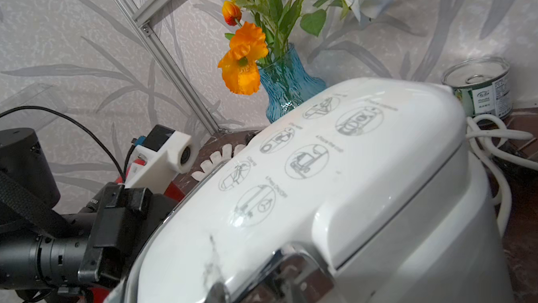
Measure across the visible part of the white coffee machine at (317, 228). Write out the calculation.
Physical size ≈ 17.7 cm
Edges: (159, 228), (497, 228)
Size in the image = 497 − 159 = 338 px
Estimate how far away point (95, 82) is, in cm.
72.3
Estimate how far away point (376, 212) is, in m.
0.099
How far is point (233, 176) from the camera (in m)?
0.153
